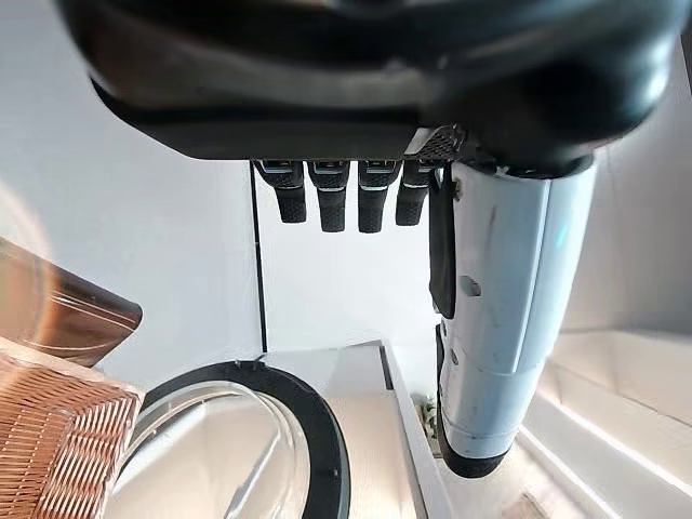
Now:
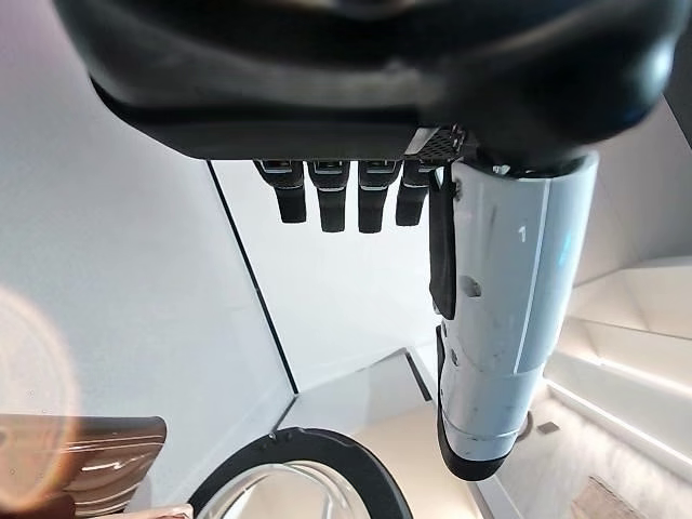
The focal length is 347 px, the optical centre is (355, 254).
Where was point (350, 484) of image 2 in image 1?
[301, 429]
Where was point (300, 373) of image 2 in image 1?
[273, 336]
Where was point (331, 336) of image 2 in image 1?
[315, 308]
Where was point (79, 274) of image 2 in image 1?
[101, 168]
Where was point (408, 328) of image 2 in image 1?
[389, 322]
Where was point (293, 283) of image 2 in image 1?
[294, 247]
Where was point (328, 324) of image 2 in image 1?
[315, 296]
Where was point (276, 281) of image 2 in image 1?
[278, 240]
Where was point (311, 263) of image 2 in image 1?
[317, 233]
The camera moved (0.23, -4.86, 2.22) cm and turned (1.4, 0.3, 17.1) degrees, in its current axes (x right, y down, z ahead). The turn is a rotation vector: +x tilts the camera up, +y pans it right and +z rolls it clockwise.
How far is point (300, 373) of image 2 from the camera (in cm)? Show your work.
Match in image 1: (273, 336)
Lens distortion: small
Corrected for the turn = (273, 336) rotated by (-1.4, -0.3, -17.1) degrees = (300, 366)
Shift in y = 366 - 373 = -7 px, too small to triangulate
Depth by eye: about 190.6 cm
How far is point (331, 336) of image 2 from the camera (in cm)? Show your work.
Match in image 1: (315, 308)
Lens distortion: small
Corrected for the turn = (315, 308) rotated by (-1.4, -0.3, -17.1) degrees = (332, 326)
Shift in y = 326 - 336 = -10 px
Pixels from centre = 326 - 254 = 72 px
Depth = (focal length * move down - pixels from centre * move ahead) / shift = (347 * (-4.86) - 72 * 2.22) / (-10) = (-1686.42 - 159.84) / (-10) = -1846.26 / (-10) = 184.6 cm
